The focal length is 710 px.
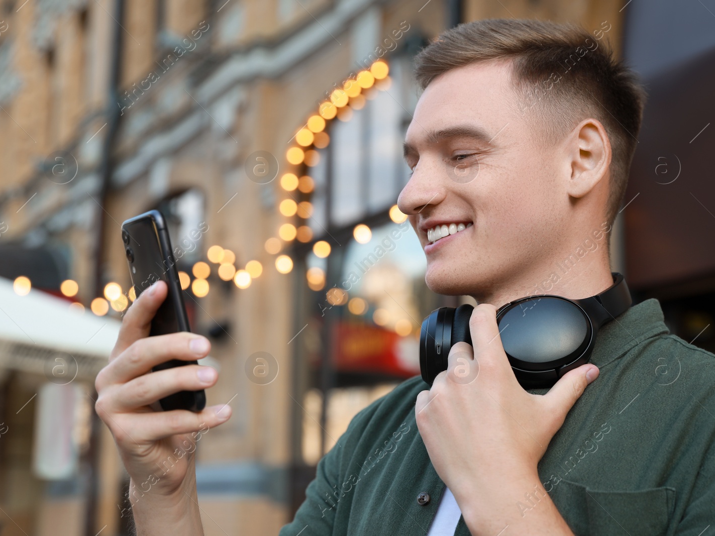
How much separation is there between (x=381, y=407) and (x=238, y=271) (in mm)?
5874

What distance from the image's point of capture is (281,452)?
6.69 meters

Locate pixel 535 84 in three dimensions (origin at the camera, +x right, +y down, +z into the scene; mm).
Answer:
(393, -406, 1568)

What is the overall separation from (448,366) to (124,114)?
981 cm

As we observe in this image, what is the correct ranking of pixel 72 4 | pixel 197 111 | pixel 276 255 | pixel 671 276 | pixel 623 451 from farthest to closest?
1. pixel 72 4
2. pixel 197 111
3. pixel 276 255
4. pixel 671 276
5. pixel 623 451

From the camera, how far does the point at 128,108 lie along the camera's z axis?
10.0 m

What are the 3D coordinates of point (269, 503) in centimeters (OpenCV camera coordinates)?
(-81, 217, 656)

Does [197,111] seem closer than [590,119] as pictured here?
No

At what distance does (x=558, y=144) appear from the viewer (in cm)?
151

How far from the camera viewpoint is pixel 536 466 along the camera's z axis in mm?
1073

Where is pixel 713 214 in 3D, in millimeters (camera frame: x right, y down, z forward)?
(1662, -251, 3311)

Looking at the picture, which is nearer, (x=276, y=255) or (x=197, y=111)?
(x=276, y=255)

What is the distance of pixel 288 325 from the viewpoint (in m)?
6.95

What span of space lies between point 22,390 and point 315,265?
667 cm

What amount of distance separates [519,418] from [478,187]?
518 mm

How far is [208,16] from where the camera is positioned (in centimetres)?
863

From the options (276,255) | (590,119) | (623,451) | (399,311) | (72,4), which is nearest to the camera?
(623,451)

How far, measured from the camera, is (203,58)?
8.34m

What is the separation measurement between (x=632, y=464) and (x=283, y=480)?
229 inches

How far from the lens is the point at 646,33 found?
3824 millimetres

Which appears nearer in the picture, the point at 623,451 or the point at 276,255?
the point at 623,451

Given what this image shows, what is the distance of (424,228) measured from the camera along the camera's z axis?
1547mm

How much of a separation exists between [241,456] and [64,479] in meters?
4.61
